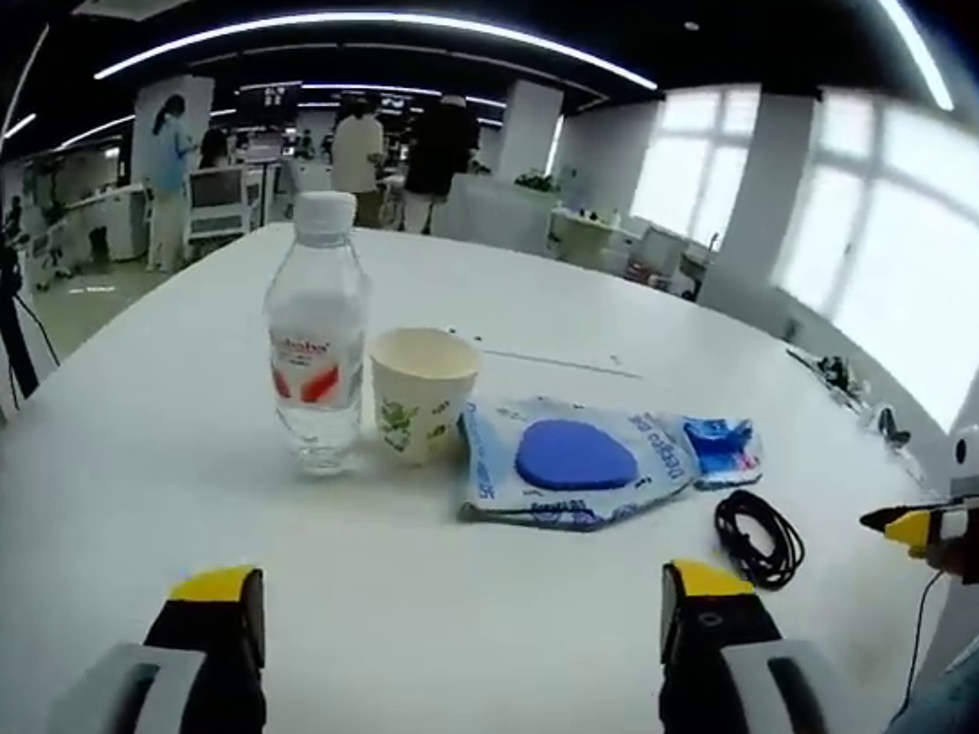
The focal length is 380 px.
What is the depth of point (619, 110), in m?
3.689
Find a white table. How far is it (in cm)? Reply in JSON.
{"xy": [418, 697], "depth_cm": 14.3}
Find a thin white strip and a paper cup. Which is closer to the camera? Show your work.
Thin white strip: at (549, 360), depth ≈ 45.1 cm
Paper cup: at (420, 394), depth ≈ 22.7 cm
Comparison: 22.7 < 45.1
Answer: paper cup
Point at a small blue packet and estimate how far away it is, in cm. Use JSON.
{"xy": [717, 448], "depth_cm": 34.4}
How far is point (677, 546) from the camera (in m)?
0.249
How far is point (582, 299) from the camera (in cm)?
70.5
